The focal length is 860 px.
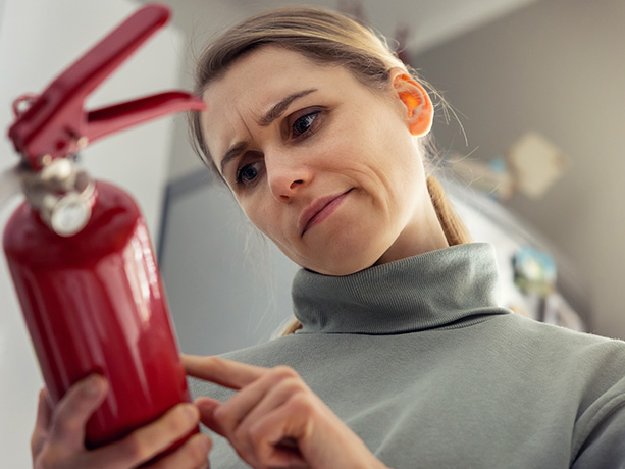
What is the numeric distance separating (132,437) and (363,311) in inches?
17.9

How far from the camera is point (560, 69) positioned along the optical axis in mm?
2808

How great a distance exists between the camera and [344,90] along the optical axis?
931mm

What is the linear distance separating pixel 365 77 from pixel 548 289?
1409 millimetres

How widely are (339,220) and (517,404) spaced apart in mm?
249

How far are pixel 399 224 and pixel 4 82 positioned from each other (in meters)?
1.01

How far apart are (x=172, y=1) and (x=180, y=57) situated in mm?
464

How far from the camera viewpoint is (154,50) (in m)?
1.96

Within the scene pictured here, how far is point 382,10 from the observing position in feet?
9.81

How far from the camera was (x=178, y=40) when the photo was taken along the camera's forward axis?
2.18 metres

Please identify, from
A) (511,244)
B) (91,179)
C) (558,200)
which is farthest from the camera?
(558,200)

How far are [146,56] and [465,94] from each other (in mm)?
1378

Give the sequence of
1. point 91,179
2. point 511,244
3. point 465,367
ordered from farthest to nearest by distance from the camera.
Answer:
point 511,244 → point 465,367 → point 91,179

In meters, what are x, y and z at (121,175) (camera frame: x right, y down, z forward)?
(-0.40, -0.12, 1.84)

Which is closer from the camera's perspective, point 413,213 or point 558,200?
point 413,213

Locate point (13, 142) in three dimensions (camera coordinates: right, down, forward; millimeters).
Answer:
(-171, -53, 500)

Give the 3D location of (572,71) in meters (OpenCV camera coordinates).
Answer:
(0.85, -0.53, 2.78)

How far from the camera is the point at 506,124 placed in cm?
283

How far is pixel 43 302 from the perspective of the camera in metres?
0.51

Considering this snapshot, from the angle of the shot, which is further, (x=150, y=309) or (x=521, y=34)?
(x=521, y=34)

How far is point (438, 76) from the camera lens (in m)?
3.07

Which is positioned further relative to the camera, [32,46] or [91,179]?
[32,46]

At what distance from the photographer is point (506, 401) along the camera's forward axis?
0.77m
